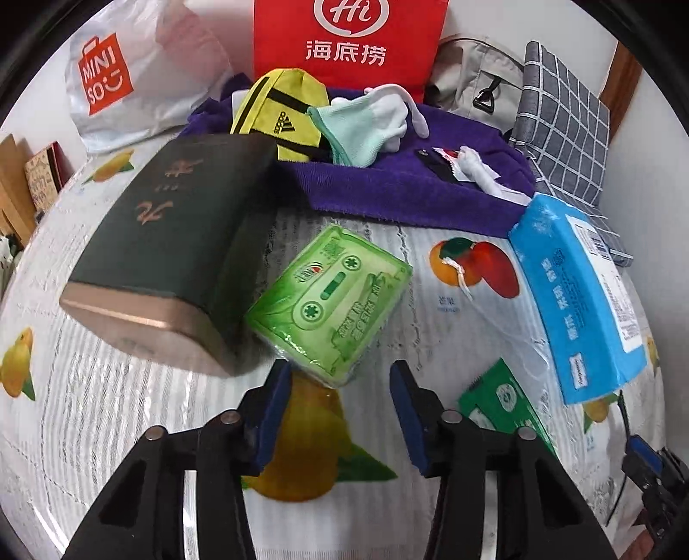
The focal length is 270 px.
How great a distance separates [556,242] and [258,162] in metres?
0.202

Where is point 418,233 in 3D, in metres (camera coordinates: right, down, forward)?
(0.058, -0.048, 0.185)

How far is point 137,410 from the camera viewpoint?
0.101m

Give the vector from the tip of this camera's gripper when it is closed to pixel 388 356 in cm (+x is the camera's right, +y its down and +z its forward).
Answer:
(2.6, -0.5, 0.7)

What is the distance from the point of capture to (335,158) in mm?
194

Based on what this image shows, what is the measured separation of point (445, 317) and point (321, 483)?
0.116m

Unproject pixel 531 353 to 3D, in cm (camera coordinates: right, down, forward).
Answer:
(13.3, 3.7, 14.7)

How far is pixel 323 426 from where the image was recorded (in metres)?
0.115

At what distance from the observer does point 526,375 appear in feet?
0.455

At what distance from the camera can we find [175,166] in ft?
0.339

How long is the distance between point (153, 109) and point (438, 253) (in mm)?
342

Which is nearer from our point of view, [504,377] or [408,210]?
[504,377]

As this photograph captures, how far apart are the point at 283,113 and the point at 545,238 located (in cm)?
23.5

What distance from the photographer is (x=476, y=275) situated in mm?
175

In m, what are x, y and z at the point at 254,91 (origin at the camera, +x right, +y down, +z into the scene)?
(-0.071, -0.172, 0.161)

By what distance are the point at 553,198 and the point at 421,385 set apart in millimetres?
183

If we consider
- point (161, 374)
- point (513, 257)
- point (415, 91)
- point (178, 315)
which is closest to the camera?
point (178, 315)

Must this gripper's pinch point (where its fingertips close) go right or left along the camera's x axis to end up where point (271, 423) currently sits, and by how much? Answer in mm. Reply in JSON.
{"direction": "left", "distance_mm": 23}

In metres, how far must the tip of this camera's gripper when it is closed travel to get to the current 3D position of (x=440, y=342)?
0.061

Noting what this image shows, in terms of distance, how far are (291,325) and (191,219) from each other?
2.42 inches

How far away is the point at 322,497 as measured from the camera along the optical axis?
0.097 meters

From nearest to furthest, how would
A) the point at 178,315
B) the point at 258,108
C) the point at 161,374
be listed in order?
the point at 178,315, the point at 161,374, the point at 258,108

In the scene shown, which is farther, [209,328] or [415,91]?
[415,91]

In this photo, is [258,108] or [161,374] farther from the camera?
[258,108]

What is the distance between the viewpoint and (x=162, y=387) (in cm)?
11.1

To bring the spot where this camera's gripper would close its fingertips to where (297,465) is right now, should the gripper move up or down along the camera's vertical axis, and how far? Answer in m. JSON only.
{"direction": "down", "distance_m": 0.041}

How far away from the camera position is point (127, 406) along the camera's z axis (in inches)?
3.98
